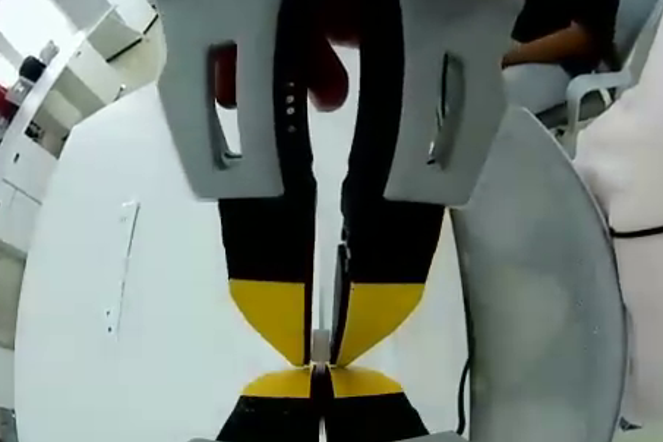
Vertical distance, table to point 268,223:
33 cm
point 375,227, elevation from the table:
32 cm
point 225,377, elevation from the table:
0 cm
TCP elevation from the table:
26 cm
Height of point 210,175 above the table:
34 cm
